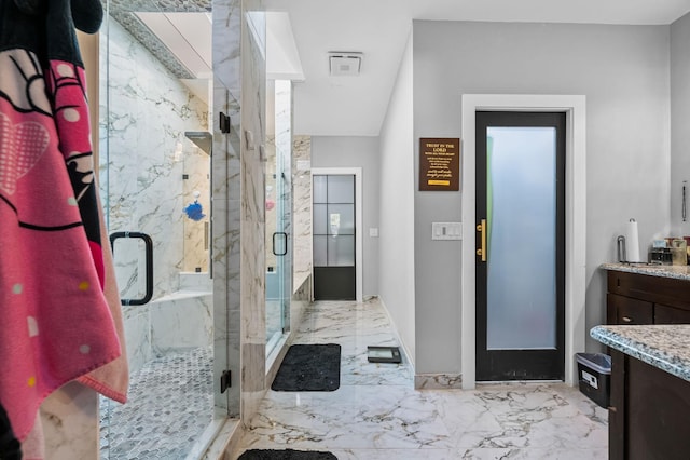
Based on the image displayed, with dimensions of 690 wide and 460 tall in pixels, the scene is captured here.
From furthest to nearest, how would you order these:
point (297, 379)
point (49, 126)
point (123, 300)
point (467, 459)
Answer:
point (297, 379) → point (123, 300) → point (467, 459) → point (49, 126)

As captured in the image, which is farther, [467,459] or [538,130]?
[538,130]

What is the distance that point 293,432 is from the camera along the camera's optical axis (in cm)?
182

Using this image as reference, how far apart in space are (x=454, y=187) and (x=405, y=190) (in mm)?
455

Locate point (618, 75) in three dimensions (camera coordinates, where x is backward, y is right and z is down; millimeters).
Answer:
(-2371, 1986, -1124)

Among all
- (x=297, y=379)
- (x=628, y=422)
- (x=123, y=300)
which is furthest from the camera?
(x=297, y=379)

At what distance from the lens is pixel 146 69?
2627 millimetres

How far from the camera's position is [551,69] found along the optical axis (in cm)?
235

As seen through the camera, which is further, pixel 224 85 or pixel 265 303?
pixel 265 303

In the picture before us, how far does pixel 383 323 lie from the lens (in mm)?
3916

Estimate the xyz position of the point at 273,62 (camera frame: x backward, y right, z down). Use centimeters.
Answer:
(-305, -67, -157)

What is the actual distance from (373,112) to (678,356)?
397 cm

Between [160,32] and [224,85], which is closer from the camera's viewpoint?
[224,85]

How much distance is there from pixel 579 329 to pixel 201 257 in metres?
2.92

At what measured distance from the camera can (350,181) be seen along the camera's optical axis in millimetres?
5234

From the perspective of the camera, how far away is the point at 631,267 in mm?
2168

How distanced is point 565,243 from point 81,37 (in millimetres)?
2820

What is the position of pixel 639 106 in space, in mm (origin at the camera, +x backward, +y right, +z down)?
(-2373, 2144, -898)

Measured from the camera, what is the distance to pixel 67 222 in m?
0.58

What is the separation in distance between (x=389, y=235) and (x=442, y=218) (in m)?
1.58

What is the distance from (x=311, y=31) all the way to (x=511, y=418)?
295cm

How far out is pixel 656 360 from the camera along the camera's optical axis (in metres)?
0.61

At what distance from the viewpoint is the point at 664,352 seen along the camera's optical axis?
0.61 meters
